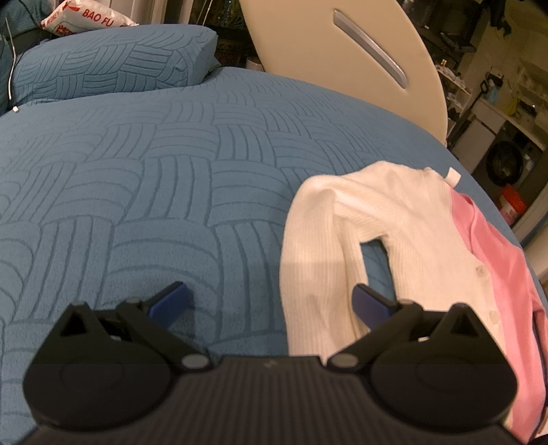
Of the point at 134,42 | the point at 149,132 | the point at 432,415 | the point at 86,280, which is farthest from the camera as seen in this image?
the point at 134,42

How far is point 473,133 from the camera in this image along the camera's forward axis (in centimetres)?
219.2

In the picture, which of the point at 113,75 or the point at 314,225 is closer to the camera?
the point at 314,225

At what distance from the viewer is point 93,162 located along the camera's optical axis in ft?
0.73

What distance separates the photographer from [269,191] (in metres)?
0.26

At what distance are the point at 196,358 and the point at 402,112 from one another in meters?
1.15

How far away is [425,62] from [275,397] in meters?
1.17

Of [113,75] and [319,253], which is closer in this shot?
[319,253]

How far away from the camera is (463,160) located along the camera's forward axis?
2.39 m

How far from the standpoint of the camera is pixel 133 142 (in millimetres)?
262

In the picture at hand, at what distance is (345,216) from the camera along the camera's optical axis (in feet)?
0.79

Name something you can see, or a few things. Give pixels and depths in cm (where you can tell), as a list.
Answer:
- matching pillow (113,65): 37.5 cm
- blue quilted bedspread (144,178): 22.3 cm
- cream headboard panel (346,58): 77.8 cm
- washing machine (506,160)

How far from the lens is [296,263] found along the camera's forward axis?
0.608 feet

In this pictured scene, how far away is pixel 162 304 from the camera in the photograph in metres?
0.10

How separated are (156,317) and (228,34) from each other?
2.01 m

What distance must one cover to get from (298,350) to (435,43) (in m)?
3.44

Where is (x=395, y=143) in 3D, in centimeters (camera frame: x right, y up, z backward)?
(28.5, 19.5, -51.5)

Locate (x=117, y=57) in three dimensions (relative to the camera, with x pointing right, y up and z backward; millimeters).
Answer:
(-326, 363, -373)
